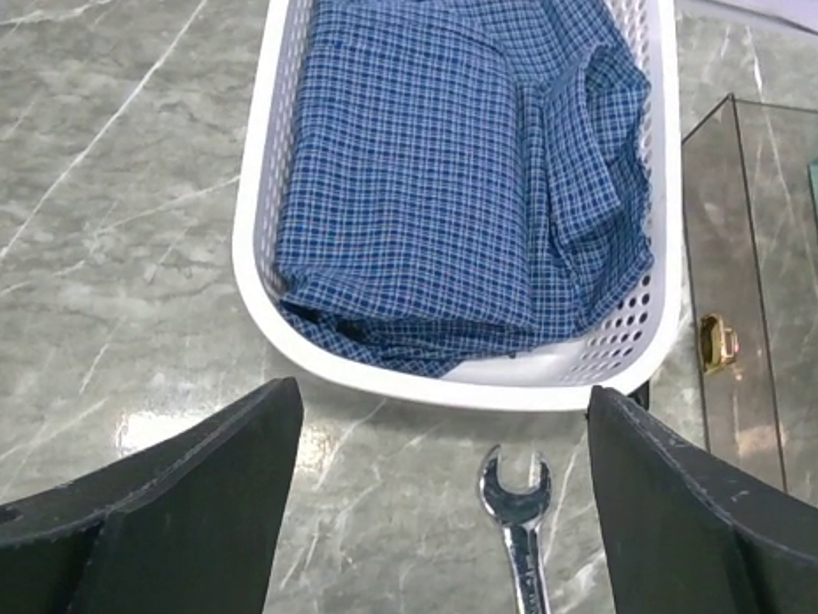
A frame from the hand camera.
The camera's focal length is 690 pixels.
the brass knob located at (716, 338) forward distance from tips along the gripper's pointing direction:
0.188 metres.
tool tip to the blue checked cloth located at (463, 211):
0.263 metres.
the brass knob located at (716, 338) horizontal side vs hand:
Right.
